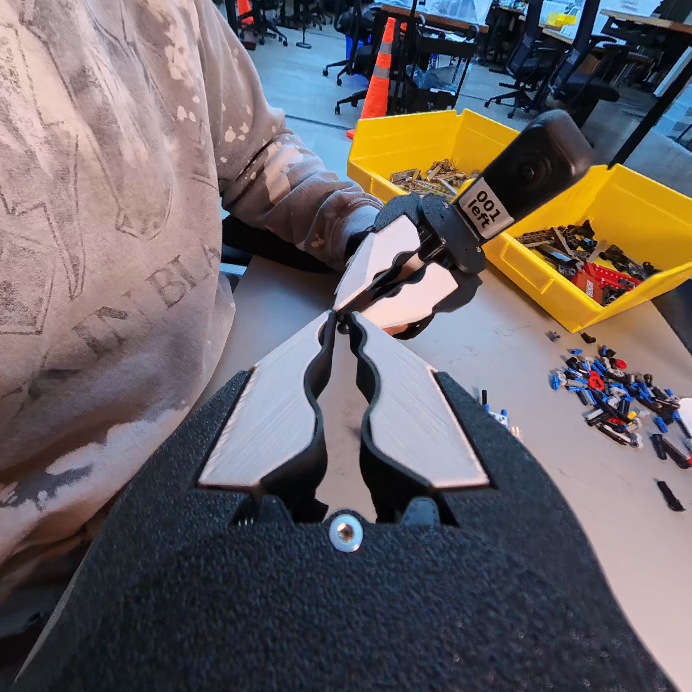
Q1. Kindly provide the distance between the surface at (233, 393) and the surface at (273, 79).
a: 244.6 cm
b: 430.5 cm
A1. b: 430.5 cm

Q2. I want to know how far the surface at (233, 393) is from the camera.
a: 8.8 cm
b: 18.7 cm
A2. a: 8.8 cm

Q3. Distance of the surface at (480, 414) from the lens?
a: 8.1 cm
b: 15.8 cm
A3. a: 8.1 cm

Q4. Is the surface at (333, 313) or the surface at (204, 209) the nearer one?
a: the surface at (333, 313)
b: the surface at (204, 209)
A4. a: the surface at (333, 313)

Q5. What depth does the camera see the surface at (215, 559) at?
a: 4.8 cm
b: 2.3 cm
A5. a: 4.8 cm

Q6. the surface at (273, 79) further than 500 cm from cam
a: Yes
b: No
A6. b: No

